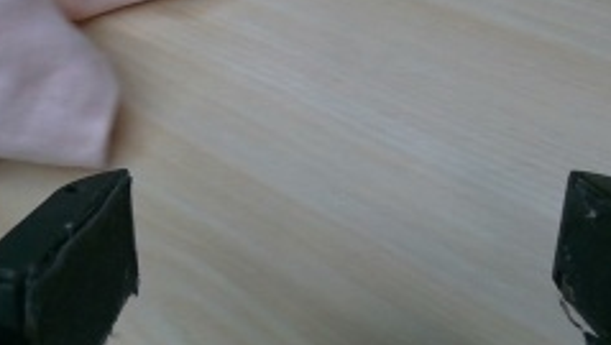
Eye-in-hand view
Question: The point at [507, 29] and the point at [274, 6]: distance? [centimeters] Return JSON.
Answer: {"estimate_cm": 7.8}

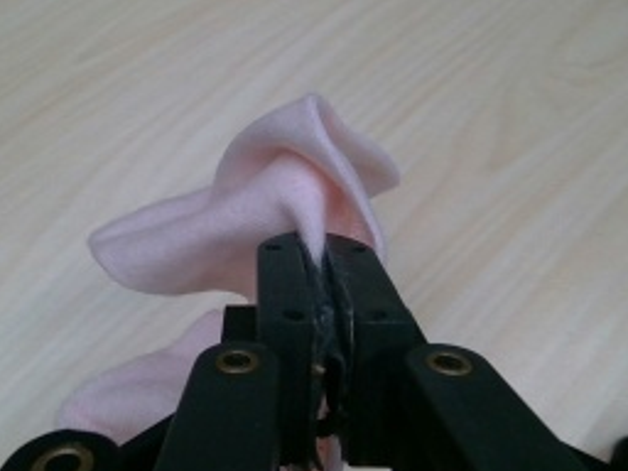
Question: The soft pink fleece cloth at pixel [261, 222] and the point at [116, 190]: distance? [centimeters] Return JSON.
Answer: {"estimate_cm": 15.1}

